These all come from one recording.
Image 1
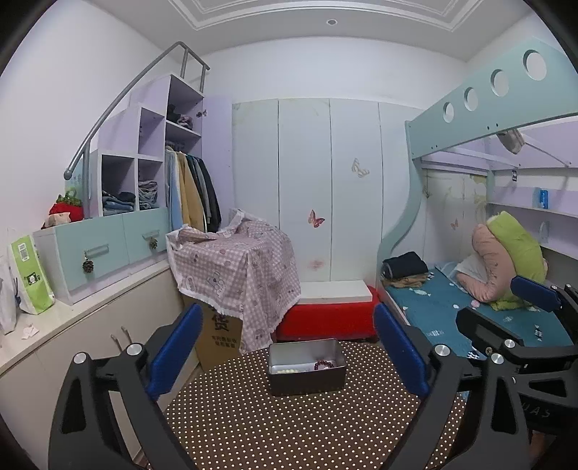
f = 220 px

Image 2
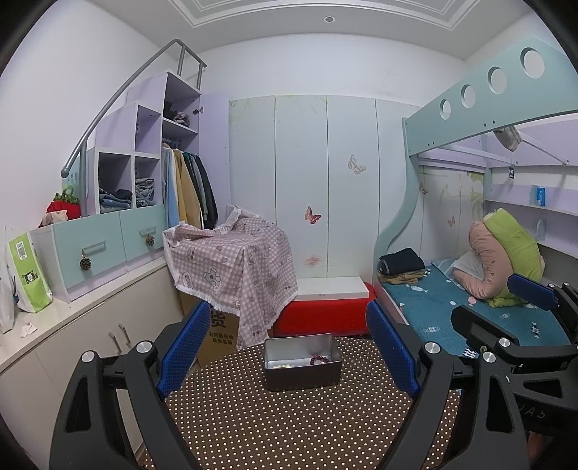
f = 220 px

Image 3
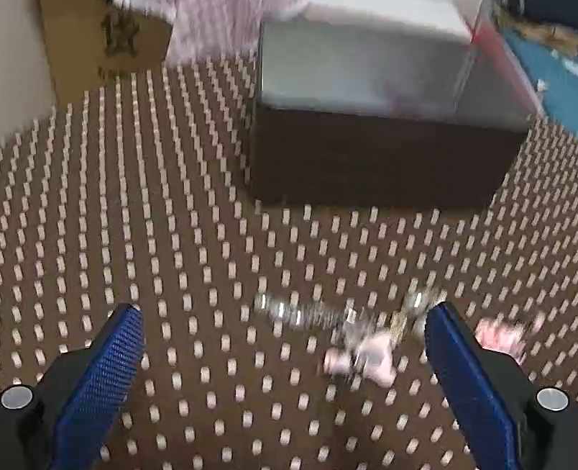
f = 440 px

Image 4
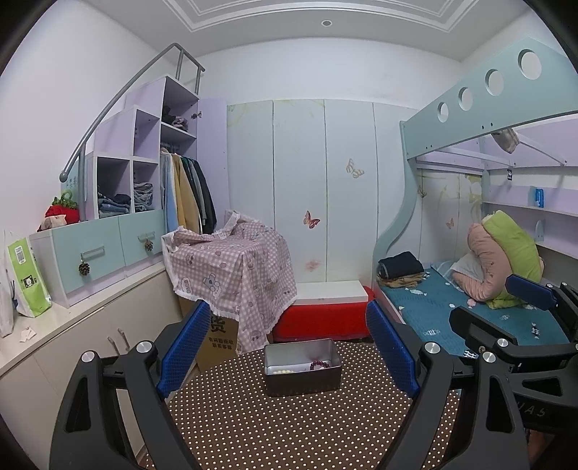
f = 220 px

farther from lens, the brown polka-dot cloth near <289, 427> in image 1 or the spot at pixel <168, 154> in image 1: the spot at pixel <168, 154> in image 1
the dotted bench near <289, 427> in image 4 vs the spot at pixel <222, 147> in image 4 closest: the dotted bench near <289, 427> in image 4
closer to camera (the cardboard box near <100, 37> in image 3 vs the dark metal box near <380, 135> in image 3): the dark metal box
